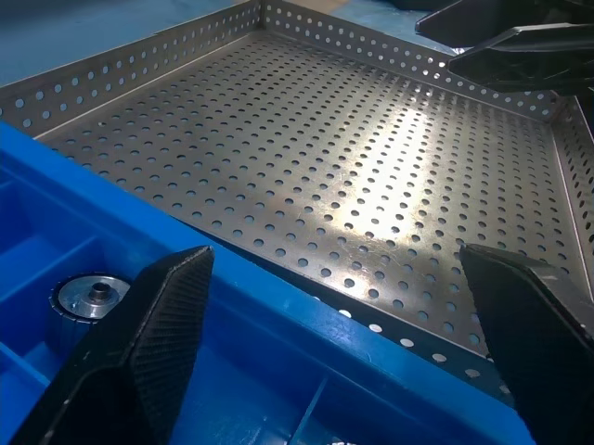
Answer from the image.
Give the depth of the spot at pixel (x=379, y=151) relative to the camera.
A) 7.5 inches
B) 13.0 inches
B)

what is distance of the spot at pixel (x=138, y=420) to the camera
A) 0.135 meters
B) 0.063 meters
B)

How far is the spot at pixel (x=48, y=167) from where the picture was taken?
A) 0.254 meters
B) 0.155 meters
B)

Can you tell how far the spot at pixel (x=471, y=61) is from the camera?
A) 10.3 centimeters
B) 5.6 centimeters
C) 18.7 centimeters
C)

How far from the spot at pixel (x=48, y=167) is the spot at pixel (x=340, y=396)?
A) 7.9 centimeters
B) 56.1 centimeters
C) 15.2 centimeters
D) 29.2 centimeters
C)

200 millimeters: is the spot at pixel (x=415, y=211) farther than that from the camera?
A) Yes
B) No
A)

